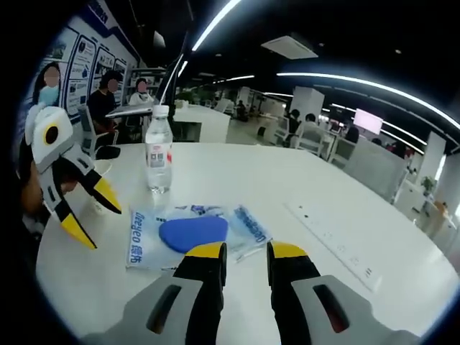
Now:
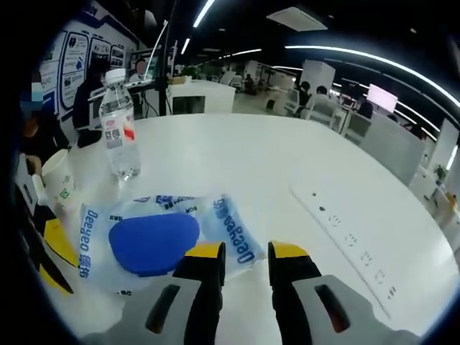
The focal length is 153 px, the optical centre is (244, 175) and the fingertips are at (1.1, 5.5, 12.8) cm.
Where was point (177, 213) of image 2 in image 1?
[211, 216]
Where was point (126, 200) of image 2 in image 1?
[166, 207]
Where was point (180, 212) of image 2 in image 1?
[213, 216]
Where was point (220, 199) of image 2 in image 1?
[238, 208]
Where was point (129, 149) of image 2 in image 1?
[166, 169]
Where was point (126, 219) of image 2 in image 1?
[170, 220]
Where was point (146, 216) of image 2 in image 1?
[185, 219]
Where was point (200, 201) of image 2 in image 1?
[225, 209]
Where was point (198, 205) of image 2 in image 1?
[224, 212]
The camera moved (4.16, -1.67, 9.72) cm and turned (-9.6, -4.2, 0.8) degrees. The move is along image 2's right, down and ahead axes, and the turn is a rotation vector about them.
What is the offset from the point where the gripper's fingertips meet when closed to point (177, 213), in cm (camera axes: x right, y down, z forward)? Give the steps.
Same point in image 1: (211, 216)
Lens distortion: too large to triangulate
Depth by eye: about 16.4 cm
Right of the camera: about -7.8 cm
Down from the camera: about 4.5 cm
From the fingertips = (right, down, depth) - fingertips = (-7.8, 4.5, 16.4) - (1.1, 5.5, 12.8) = (-8.9, -1.0, 3.6) cm
Is that point where the fingertips would close? no
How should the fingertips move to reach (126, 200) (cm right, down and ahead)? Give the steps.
Same point in image 1: (166, 207)
Lens distortion: too large to triangulate
Depth by eye: about 17.1 cm
Right of the camera: about -17.2 cm
Down from the camera: about 3.5 cm
From the fingertips = (right, down, depth) - fingertips = (-17.2, 3.5, 17.1) - (1.1, 5.5, 12.8) = (-18.3, -2.0, 4.3) cm
Is that point where the fingertips would close? no
